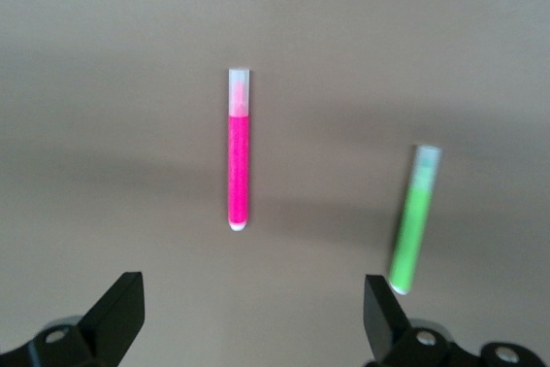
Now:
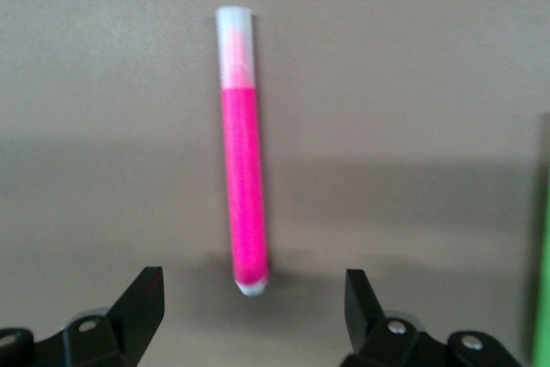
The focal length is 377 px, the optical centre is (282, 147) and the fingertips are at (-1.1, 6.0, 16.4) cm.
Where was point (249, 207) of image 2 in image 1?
[240, 182]
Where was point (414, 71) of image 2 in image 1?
[344, 114]
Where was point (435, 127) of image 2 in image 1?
[352, 147]
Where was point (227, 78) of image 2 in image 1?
[232, 110]
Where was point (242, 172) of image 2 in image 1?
[237, 163]
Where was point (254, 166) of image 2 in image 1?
[244, 160]
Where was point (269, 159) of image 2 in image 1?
[254, 156]
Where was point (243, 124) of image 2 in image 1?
[240, 137]
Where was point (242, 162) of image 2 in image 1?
[238, 158]
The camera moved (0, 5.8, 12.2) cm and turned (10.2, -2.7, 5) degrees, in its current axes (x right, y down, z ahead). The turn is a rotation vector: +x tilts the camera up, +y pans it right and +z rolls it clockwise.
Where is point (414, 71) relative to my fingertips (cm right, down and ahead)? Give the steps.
Match in image 1: (344, 114)
Lens distortion: small
Corrected for the turn = (344, 114) rotated by (-10.2, 2.7, -5) degrees = (362, 175)
Disparity in y = 175 - 71 = 104 px
Pixels from centre = 175 - 147 = 28 px
Depth = (focal length * move down - pixels from centre * move ahead) / disparity = (377 * 5.8 - 28 * 12.2) / 104 = (2186.6 - 341.6) / 104 = 1845 / 104 = 17.7 cm
Right of the camera = (x - centre x) * depth / focal length = (414 - 282) * 17.7 / 377 = 6.2 cm
Down from the camera = (y - centre y) * depth / focal length = (71 - 147) * 17.7 / 377 = -3.6 cm
Offset = (right, down, depth) - fingertips = (6.2, -3.6, 17.7) - (-1.1, 6.0, 16.4) = (7.3, -9.6, 1.3) cm
Would the fingertips close on that exact spot? no
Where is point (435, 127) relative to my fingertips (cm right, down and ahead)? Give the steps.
Match in image 1: (352, 147)
Lens distortion: small
Corrected for the turn = (352, 147) rotated by (-10.2, 2.7, -5) degrees = (374, 208)
Disparity in y = 208 - 127 = 81 px
Pixels from centre = 208 - 147 = 61 px
Depth = (focal length * move down - pixels from centre * move ahead) / disparity = (377 * 5.8 - 61 * 12.2) / 81 = (2186.6 - 744.2) / 81 = 1442.4 / 81 = 17.8 cm
Right of the camera = (x - centre x) * depth / focal length = (435 - 282) * 17.8 / 377 = 7.2 cm
Down from the camera = (y - centre y) * depth / focal length = (127 - 147) * 17.8 / 377 = -0.9 cm
Offset = (right, down, depth) - fingertips = (7.2, -0.9, 17.8) - (-1.1, 6.0, 16.4) = (8.3, -6.9, 1.4) cm
Would the fingertips close on that exact spot? no
